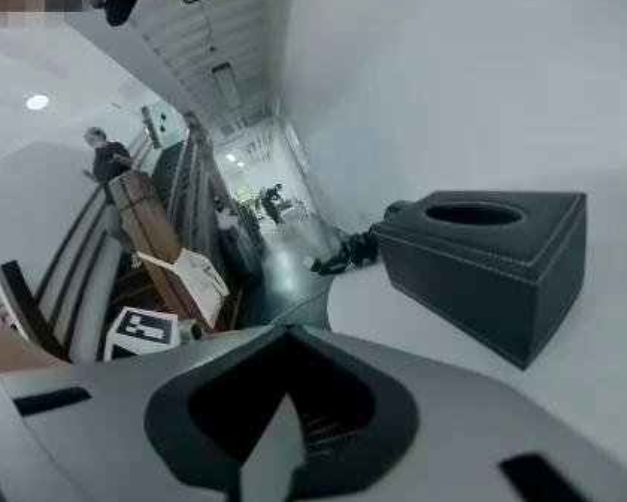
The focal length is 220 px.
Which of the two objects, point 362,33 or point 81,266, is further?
point 81,266

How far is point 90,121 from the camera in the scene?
219.3 centimetres

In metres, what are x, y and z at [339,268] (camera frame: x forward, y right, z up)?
(0.414, 0.048, -0.032)

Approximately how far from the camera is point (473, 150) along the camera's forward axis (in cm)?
60.7

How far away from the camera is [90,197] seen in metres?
1.941

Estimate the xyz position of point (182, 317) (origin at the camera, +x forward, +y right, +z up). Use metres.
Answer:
(1.012, -0.643, -0.351)

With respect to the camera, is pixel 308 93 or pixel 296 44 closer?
pixel 296 44

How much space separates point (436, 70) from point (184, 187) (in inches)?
69.01

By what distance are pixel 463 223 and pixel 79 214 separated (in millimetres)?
3151

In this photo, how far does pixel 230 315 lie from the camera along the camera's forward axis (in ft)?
5.877

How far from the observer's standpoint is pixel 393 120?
0.915 m

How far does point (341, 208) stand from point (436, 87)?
6.548ft

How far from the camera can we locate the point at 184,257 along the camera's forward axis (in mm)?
1022

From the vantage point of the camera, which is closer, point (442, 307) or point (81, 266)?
point (442, 307)

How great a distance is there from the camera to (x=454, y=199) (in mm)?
247

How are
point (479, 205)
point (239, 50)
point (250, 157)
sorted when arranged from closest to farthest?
point (479, 205), point (239, 50), point (250, 157)

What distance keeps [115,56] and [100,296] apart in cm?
218.0

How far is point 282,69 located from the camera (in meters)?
1.955

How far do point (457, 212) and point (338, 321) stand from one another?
0.199m

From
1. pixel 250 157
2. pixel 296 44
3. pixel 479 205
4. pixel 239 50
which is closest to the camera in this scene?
pixel 479 205

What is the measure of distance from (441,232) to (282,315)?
1.750 meters

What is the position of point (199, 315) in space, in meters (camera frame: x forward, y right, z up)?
(1.030, -0.559, -0.337)

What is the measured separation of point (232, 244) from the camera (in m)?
2.322
